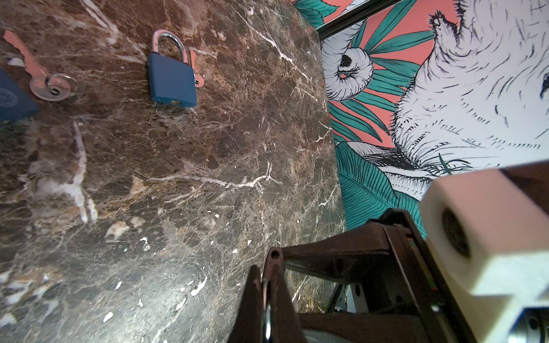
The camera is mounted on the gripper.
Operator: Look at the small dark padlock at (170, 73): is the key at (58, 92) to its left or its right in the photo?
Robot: Left.
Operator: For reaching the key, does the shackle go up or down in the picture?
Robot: Down.
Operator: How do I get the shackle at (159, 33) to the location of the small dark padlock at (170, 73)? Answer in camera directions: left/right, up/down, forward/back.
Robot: Right by 1.1 cm, down by 3.7 cm, forward by 0.0 cm.
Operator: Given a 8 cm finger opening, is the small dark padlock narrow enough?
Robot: Yes.
